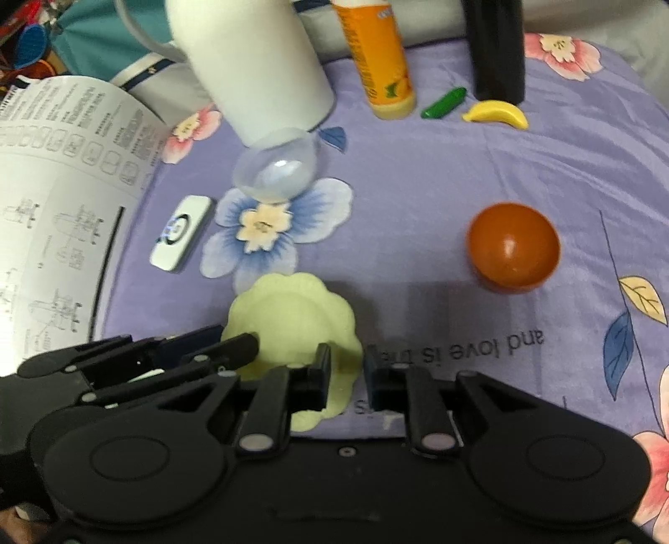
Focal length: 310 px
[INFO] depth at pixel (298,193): 30.3 centimetres.
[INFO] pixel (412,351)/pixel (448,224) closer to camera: Pixel (412,351).
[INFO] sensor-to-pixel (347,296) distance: 24.0 centimetres.
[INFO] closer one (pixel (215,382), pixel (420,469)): Pixel (420,469).
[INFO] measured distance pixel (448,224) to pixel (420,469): 21.7 centimetres.
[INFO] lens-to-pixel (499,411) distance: 6.3 centimetres.
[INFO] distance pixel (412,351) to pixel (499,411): 14.3 centimetres.
